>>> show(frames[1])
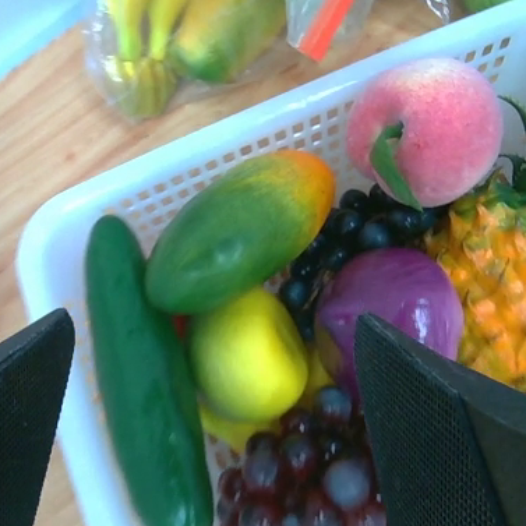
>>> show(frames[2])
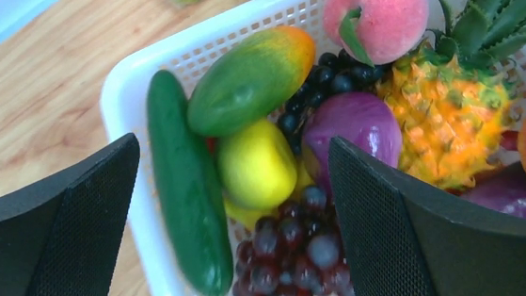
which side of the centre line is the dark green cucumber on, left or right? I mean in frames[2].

Left

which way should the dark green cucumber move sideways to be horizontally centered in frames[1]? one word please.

Right

